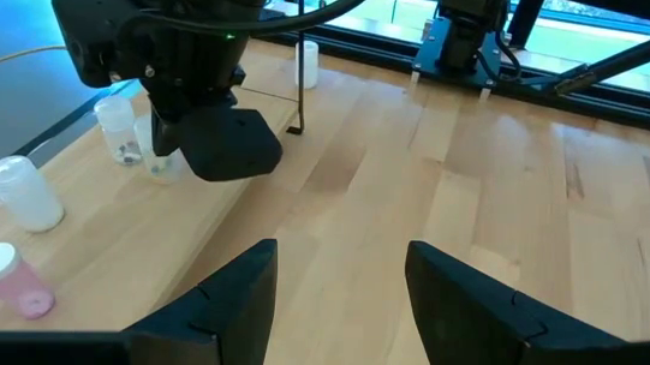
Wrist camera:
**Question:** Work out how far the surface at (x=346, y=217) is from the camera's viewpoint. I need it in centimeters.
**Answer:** 41.3 cm

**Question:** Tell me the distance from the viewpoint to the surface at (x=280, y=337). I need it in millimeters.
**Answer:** 317 mm

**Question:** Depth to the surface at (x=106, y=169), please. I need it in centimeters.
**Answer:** 37.8 cm

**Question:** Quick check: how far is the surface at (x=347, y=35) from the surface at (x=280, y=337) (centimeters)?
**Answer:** 55.0 cm

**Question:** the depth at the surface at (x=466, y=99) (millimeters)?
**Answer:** 594 mm

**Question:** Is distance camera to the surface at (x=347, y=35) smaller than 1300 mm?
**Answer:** yes

